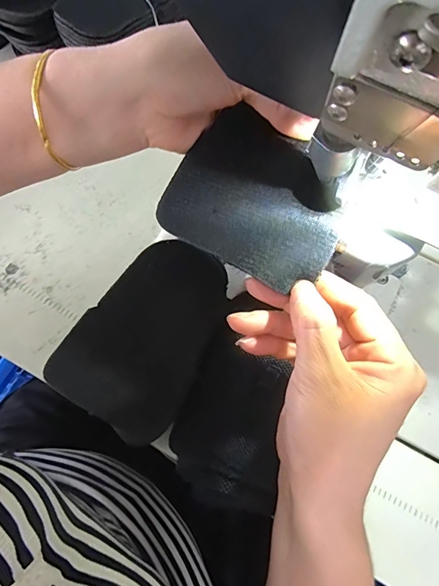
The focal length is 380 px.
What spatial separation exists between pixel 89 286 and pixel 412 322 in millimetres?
328

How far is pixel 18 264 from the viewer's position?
1.282 ft

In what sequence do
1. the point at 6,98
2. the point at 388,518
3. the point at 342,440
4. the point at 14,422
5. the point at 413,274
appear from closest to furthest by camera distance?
the point at 342,440 < the point at 6,98 < the point at 388,518 < the point at 413,274 < the point at 14,422

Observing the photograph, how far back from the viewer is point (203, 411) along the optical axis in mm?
297

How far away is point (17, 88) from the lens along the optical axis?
0.635ft

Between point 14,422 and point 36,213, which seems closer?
point 36,213

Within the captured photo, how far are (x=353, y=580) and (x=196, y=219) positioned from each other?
0.209 metres

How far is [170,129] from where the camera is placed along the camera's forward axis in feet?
0.680

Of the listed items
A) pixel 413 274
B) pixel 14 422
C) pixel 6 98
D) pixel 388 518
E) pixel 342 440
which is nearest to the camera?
pixel 342 440

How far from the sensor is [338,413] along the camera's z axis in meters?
0.176

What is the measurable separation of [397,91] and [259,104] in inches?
4.41

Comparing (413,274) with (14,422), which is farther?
(14,422)

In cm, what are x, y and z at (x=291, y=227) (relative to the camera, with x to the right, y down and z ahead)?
(4.0, -3.6, 21.0)

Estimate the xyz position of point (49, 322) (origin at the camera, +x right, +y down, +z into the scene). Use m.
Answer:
(-0.166, 0.028, 0.372)

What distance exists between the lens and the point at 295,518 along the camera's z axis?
0.617 ft

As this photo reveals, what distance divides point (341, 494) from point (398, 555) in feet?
0.725

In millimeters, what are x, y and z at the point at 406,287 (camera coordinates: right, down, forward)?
(191, -6, 388)

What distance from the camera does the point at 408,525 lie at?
340 millimetres

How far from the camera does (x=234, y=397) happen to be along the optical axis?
298 mm

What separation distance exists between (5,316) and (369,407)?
342 mm

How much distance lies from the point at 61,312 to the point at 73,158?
199 millimetres

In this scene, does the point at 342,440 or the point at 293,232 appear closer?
the point at 342,440

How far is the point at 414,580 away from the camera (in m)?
0.327
